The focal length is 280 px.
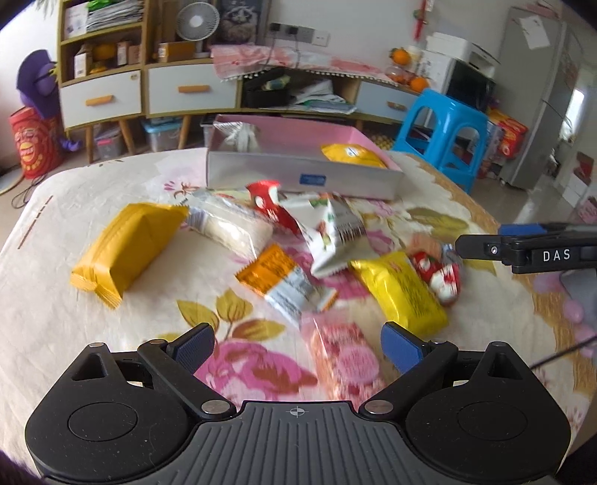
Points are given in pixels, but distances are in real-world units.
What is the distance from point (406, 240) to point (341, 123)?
3.724 ft

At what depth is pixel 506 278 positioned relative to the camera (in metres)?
0.292

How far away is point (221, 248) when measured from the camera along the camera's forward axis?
256 mm

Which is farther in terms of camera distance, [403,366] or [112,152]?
[112,152]

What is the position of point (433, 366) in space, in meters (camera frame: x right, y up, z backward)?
(0.042, -0.034, -0.075)

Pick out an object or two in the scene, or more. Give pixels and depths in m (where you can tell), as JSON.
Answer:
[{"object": "floral tablecloth", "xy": [93, 336], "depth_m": 0.167}, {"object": "shallow box", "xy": [299, 175], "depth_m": 0.315}, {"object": "clear pinkish packet", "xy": [343, 358]}, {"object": "yellow packet", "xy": [353, 155], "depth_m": 0.366}, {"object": "orange-yellow packet", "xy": [127, 246], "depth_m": 0.193}]

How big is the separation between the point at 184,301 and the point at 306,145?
364mm

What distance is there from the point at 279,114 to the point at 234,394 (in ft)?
3.874

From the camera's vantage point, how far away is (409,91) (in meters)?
1.155

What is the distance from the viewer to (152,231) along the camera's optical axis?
217 mm

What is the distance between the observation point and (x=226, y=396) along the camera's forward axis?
0.160 meters

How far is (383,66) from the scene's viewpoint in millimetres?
1244

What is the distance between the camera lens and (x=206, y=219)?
0.255 meters

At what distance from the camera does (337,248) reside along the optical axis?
22.4 cm

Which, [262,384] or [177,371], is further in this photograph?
[262,384]

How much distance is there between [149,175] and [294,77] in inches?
38.94

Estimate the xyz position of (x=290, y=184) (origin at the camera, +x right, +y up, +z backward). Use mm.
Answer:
(-10, 88, -320)

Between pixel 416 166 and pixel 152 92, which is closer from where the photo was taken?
pixel 416 166
